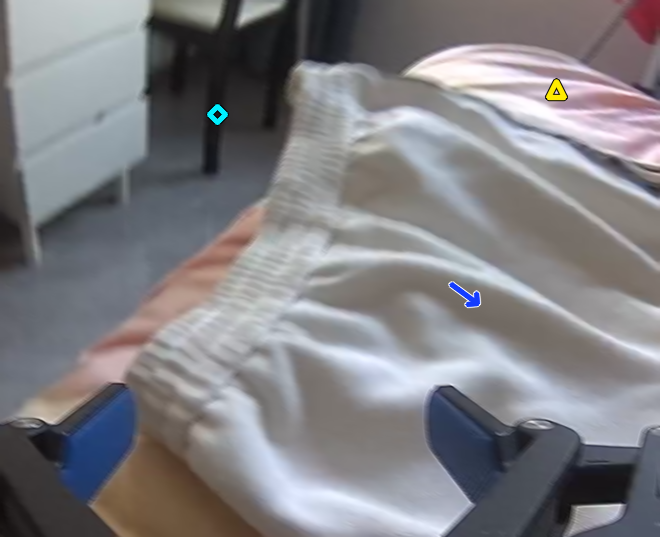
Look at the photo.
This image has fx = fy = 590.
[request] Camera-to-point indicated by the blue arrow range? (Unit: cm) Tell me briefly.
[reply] Close to 30.4cm.
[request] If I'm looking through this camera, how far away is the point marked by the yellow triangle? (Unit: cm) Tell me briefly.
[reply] About 61.4cm.
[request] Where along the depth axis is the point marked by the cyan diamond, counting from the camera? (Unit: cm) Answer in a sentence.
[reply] It's roughly 142.4cm from the lens.
